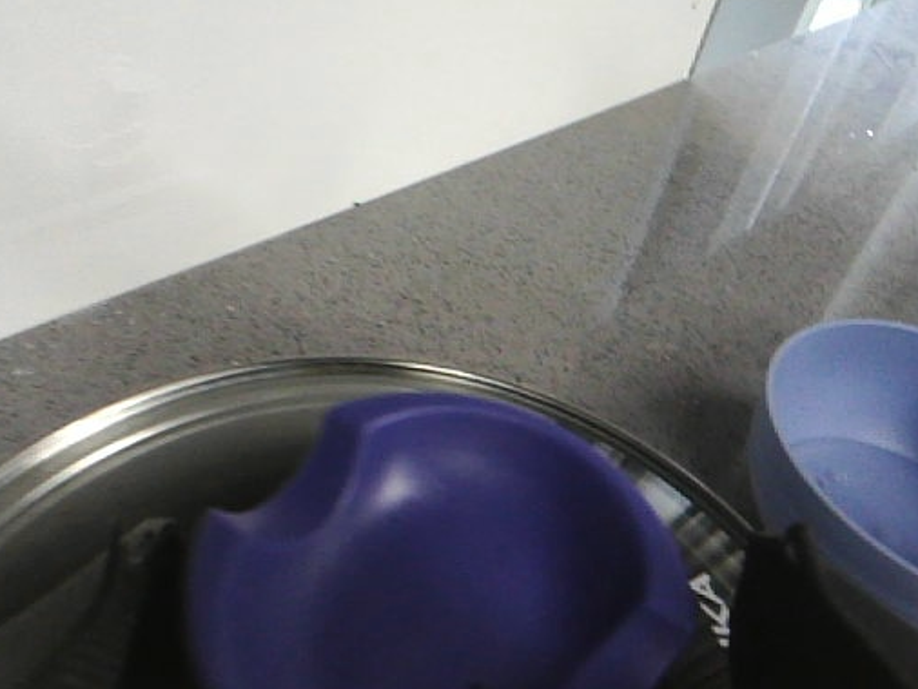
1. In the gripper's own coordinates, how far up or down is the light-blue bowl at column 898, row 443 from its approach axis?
11.1 centimeters down
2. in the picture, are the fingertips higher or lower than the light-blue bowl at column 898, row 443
lower
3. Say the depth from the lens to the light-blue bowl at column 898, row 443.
39.6 centimeters
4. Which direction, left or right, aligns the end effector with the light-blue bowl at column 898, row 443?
right
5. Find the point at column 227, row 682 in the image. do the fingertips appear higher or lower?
higher
